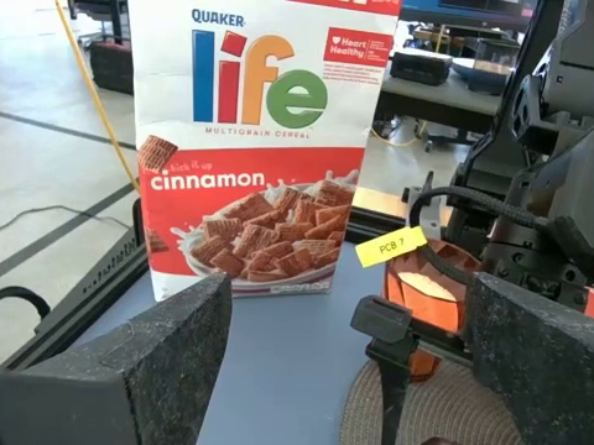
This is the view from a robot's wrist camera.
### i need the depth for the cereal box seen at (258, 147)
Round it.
approximately 14 inches

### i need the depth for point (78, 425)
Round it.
approximately 2 inches

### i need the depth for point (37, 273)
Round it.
approximately 63 inches

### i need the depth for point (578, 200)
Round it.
approximately 6 inches

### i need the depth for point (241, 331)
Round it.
approximately 16 inches

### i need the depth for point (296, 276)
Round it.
approximately 17 inches

